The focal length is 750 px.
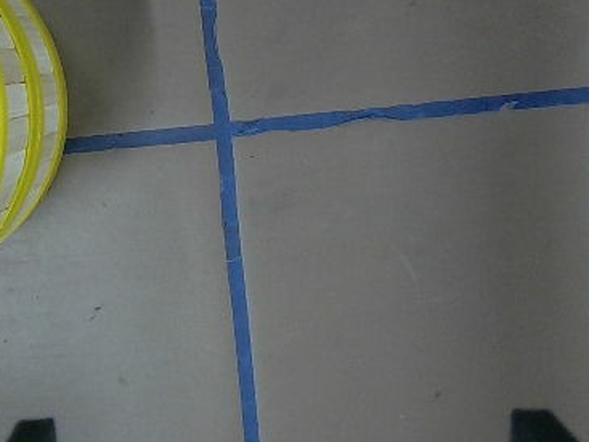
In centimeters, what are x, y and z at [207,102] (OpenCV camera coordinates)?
(-5.4, -7.5, 46.3)

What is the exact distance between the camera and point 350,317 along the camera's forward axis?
49.9cm

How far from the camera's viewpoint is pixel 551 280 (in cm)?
50.0

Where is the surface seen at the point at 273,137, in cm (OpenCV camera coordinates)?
(-1.3, -5.3, 47.1)

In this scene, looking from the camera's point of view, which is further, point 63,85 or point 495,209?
point 495,209

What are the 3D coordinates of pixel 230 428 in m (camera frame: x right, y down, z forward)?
(-0.044, 0.139, 0.513)

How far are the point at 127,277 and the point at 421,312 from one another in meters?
0.193

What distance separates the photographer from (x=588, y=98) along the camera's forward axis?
47.5cm

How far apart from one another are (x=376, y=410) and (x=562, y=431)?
0.382m

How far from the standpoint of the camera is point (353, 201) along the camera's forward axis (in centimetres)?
48.2

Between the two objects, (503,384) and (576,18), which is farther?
(503,384)

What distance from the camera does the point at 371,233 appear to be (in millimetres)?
488

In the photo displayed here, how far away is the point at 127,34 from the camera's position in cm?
45.1

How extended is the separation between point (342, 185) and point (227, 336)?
0.125 metres

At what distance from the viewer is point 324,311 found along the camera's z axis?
498 millimetres

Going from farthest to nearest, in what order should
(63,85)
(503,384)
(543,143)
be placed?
1. (503,384)
2. (543,143)
3. (63,85)

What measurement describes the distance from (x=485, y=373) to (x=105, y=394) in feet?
0.827

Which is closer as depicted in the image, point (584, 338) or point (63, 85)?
point (63, 85)

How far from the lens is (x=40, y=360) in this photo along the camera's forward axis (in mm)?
497

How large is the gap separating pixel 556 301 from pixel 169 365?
255 millimetres

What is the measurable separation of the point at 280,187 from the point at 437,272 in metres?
0.115

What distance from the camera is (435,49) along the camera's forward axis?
46.3 cm

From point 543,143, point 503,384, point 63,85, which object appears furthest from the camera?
point 503,384
